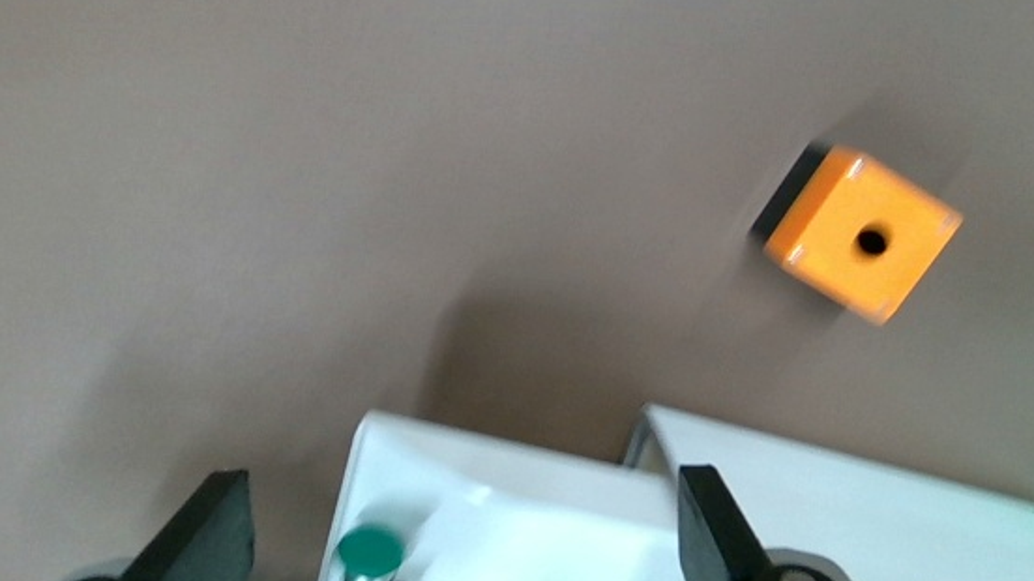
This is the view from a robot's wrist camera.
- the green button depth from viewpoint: 40.3 cm
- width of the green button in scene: 3.3 cm
